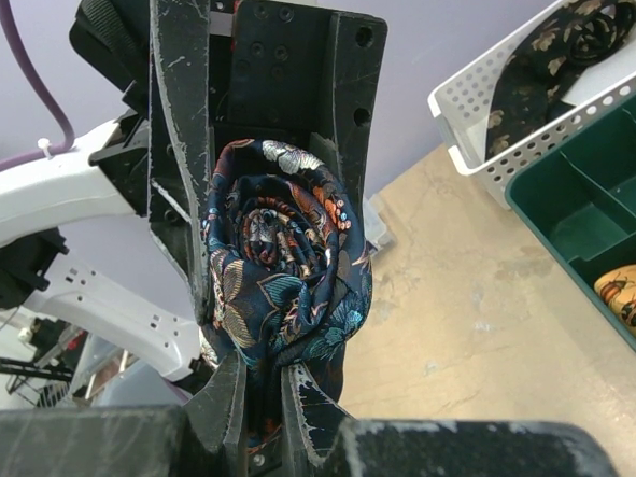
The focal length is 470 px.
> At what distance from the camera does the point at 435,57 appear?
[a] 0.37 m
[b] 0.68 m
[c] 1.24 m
b
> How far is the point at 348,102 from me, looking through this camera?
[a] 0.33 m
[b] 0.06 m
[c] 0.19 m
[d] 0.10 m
c
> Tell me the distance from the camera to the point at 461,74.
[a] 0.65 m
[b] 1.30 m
a
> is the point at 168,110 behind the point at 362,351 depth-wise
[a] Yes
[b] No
b
